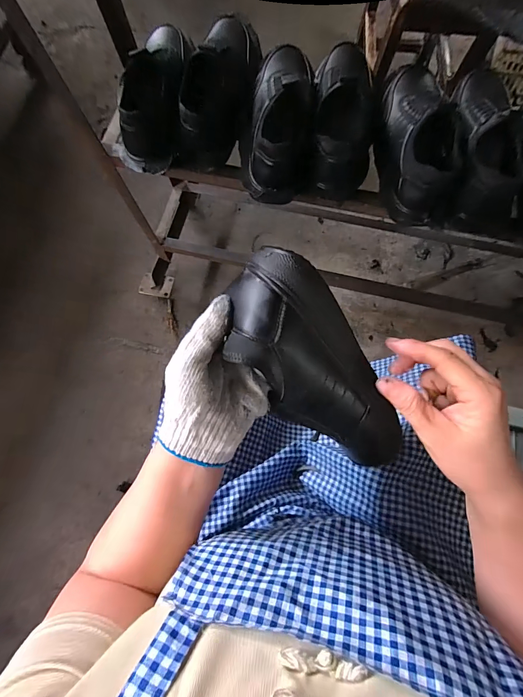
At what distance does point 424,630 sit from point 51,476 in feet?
4.58

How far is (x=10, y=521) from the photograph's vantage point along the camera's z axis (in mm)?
1219

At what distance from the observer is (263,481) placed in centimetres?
48.6

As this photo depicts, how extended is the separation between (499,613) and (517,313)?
3.264ft

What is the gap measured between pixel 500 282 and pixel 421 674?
47.49 inches

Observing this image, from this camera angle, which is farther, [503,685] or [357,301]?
[357,301]

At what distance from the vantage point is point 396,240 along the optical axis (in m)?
1.12

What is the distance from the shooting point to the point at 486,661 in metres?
0.20

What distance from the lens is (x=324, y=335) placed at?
264mm

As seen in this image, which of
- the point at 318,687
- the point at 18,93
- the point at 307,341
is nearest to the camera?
the point at 318,687

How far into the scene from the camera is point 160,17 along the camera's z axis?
1.45 meters

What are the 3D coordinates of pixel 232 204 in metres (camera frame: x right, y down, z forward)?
(-0.101, -0.491, 1.146)

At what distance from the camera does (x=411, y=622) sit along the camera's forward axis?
220 millimetres

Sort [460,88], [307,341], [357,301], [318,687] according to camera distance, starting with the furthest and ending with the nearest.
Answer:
1. [357,301]
2. [460,88]
3. [307,341]
4. [318,687]

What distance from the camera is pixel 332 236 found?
113.5 centimetres

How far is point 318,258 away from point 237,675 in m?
1.05

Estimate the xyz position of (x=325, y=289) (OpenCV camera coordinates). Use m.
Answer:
(0.048, -0.045, 0.254)

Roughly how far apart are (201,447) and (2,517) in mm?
1394

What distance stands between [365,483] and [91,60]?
1975mm

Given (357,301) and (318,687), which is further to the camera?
(357,301)

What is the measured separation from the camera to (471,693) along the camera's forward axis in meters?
0.18

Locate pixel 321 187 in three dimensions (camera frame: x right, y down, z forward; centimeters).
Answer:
(9.6, -25.7, 53.7)

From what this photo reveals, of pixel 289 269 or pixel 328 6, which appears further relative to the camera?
pixel 328 6
